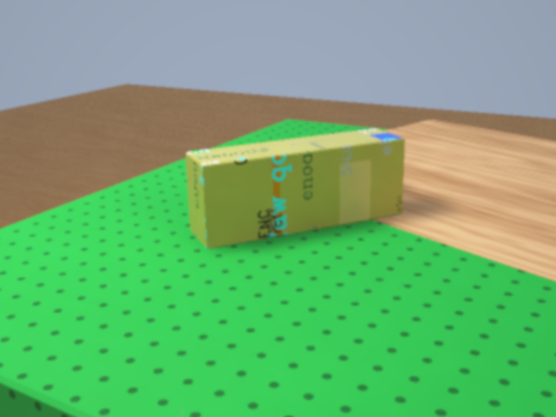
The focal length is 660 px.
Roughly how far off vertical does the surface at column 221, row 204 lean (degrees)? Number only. 0
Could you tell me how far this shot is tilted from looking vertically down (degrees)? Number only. 70
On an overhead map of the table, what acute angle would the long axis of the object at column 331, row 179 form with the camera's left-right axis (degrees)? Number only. 24
